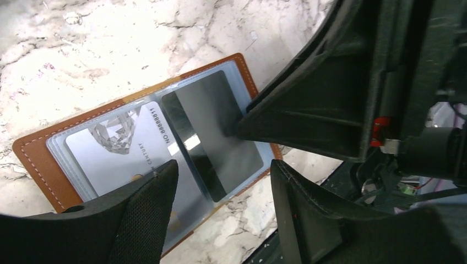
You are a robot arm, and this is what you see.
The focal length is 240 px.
> Can you tell me whether the brown card holder at (33, 153) or the wallet is closer to the gripper's fingertips?
The wallet
> Horizontally, is the half-out credit card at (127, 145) to the left or right of the gripper in the frame?
Left
